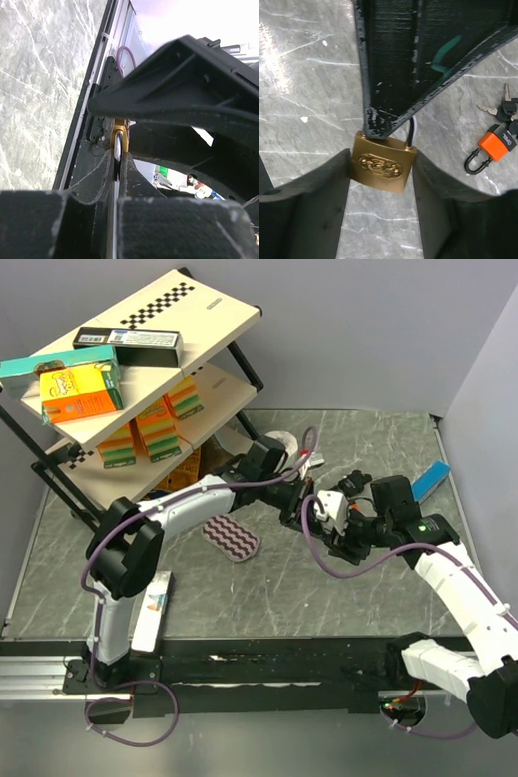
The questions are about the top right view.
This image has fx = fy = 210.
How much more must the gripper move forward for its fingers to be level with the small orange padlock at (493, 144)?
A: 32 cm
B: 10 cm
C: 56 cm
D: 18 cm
B
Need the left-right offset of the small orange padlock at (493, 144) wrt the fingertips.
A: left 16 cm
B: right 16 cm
B
